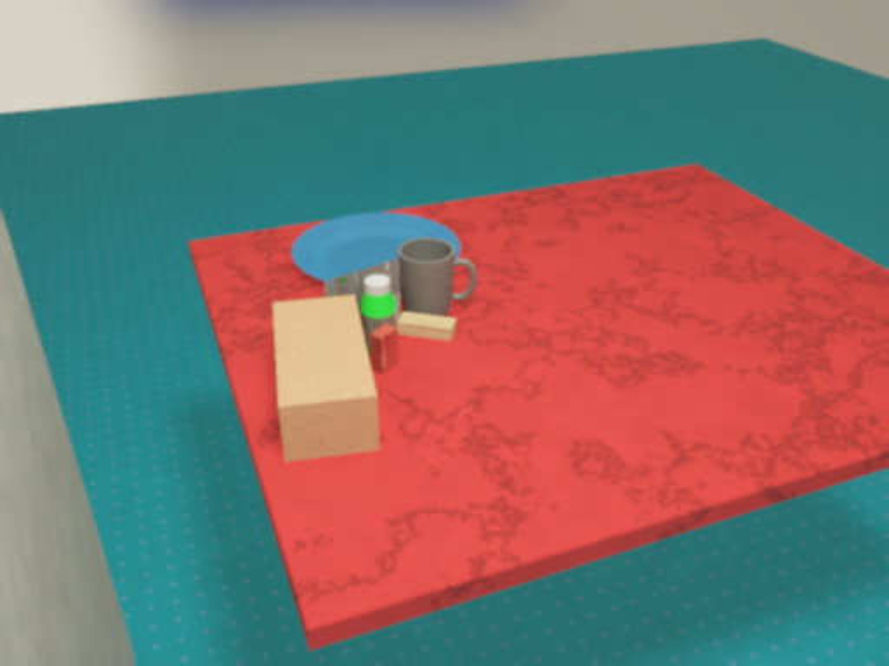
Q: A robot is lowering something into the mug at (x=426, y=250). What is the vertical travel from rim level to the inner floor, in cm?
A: around 9.0 cm
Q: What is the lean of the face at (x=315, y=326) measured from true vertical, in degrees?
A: around 90°
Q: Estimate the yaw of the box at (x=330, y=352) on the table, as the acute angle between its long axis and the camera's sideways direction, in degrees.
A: around 79°
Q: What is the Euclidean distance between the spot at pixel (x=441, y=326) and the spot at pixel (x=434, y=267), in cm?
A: around 7.7 cm
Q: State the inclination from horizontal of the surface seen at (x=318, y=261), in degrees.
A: around 18°
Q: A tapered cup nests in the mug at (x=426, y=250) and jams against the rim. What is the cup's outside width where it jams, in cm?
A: around 6.7 cm
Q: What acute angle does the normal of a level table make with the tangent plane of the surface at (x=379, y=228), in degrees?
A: around 72°
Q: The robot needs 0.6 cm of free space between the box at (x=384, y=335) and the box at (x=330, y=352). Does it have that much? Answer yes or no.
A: yes
